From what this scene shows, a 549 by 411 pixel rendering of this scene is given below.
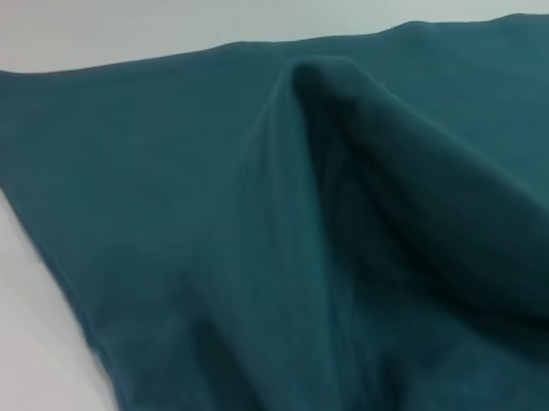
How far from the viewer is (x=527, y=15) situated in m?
0.642

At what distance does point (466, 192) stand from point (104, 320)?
140mm

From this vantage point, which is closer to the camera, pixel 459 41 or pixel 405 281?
pixel 405 281

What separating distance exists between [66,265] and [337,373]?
0.394 feet

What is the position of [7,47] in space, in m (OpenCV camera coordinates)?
(-0.166, -0.099, 0.513)

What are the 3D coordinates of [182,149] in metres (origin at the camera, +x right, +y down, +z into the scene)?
(-0.047, -0.029, 0.412)

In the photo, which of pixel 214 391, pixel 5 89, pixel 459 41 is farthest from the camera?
pixel 459 41

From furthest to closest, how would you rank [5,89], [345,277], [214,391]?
1. [5,89]
2. [345,277]
3. [214,391]

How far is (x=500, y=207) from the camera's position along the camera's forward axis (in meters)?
0.290

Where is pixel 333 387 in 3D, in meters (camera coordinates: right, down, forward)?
(0.020, 0.060, 0.269)

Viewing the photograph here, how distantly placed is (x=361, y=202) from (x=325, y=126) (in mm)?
36

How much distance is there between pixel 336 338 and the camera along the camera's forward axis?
295mm

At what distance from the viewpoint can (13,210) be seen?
364 mm

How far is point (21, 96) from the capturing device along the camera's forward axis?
0.450m

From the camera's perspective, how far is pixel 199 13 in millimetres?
593

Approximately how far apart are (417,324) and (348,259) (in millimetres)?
39

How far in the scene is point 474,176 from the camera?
28.9 cm

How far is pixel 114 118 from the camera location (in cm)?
43.4

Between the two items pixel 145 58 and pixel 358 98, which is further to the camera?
pixel 145 58

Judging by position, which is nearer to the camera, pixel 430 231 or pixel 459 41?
pixel 430 231

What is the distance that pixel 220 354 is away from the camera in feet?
0.945

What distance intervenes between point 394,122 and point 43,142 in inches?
7.77

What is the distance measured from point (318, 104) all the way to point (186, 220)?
0.295 ft
